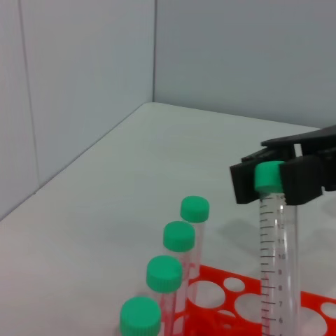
Looking at point (167,145) and point (89,292), the camera sits closer to point (89,292).
Point (229,320) has a depth from the camera of 299 millimeters.
The distance from point (89,292) to point (229,320) is 138 millimeters.
Seen from the camera, point (244,129) lies at a depth of 731 millimeters.
